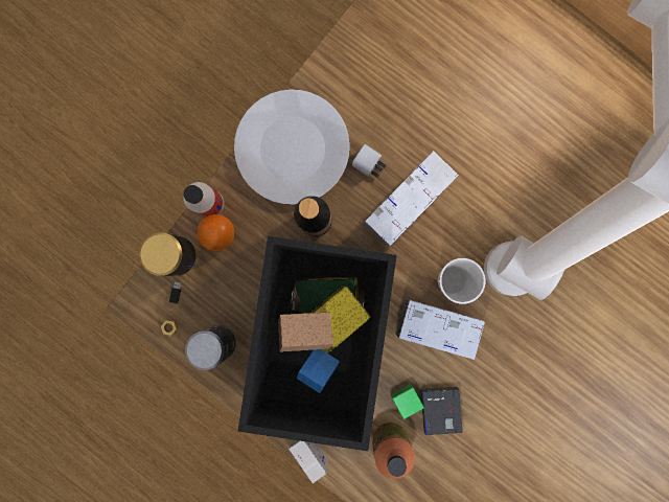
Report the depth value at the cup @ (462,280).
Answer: 1192 millimeters.
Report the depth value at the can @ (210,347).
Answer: 1078 millimeters.
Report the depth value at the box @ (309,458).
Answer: 1104 millimeters.
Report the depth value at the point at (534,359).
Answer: 1188 millimeters.
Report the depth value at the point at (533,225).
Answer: 1197 millimeters.
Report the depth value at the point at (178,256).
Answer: 1097 millimeters.
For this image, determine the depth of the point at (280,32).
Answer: 2003 millimeters.
